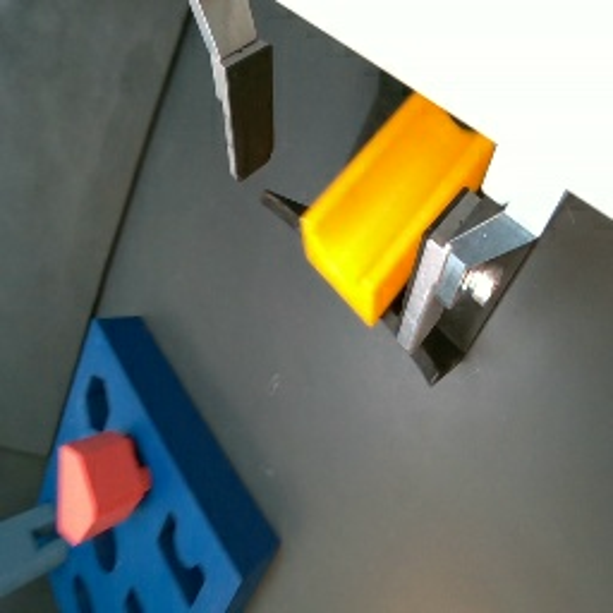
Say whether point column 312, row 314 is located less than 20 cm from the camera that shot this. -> No
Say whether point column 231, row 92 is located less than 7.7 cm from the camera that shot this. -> No
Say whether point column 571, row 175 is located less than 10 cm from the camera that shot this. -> Yes
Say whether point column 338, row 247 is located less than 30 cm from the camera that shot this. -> Yes
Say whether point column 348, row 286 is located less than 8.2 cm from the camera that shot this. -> No
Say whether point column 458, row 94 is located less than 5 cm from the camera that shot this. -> No
